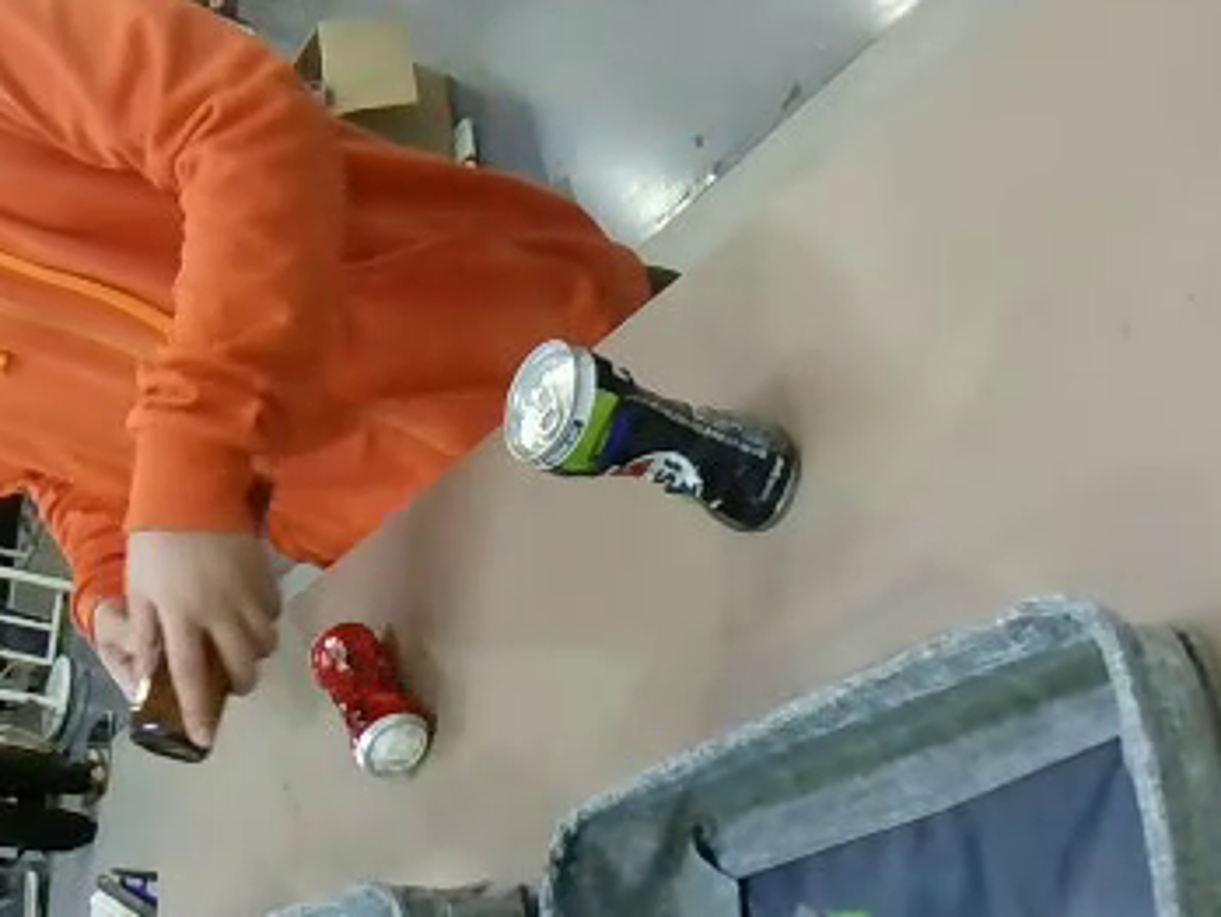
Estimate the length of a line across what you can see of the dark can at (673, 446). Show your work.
Physical span ~ 14.3 cm
Opposite edges: (508, 392), (797, 488)
Span in pixels = sqrt((797 - 508)**2 + (488 - 392)**2) = 305 px
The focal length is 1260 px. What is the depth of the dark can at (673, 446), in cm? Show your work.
Depth = focal length * physical span / span in pixels = 1260 * 14.3 / 305 = 59.1 cm
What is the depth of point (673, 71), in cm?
235.7
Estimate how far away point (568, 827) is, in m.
0.528
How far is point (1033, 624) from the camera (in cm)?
35.3
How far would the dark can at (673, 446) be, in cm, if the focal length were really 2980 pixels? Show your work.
Depth = focal length * physical span / span in pixels = 2980 * 14.3 / 305 = 139.7 cm
